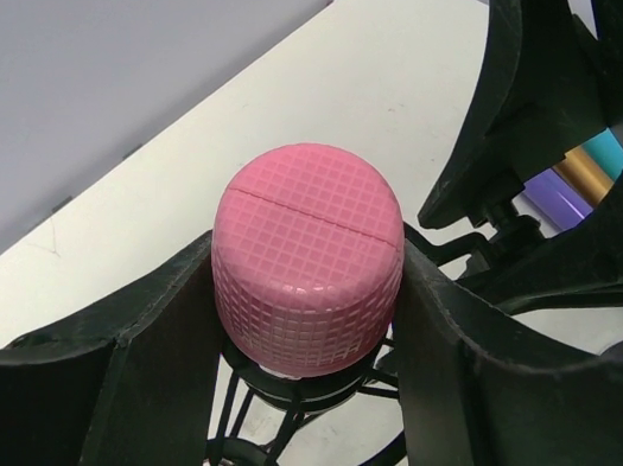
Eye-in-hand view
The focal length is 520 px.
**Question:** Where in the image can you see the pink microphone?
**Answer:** 307,217

